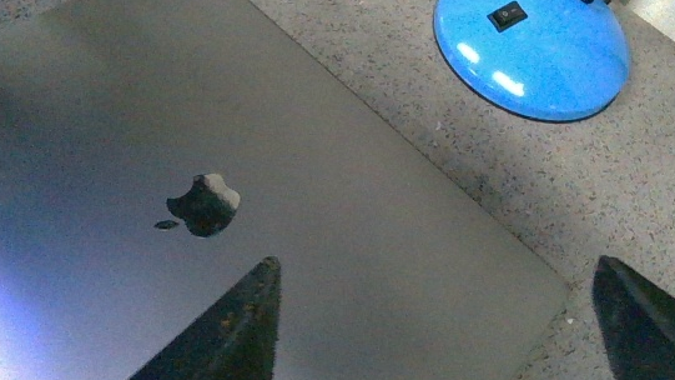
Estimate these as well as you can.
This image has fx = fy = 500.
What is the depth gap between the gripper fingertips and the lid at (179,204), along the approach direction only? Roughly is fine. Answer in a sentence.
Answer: Ignoring sideways offset, the lid at (179,204) is ahead of the fingertips along the gripper's axis by 11 centimetres.
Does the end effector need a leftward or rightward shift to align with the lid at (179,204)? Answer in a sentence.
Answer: Relative to the gripper, the lid at (179,204) is on the left.
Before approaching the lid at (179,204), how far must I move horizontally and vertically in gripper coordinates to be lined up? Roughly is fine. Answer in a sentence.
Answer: The alignment correction needed for the lid at (179,204) in gripper coordinates is 11 centimetres to the left and 6 centimetres down.
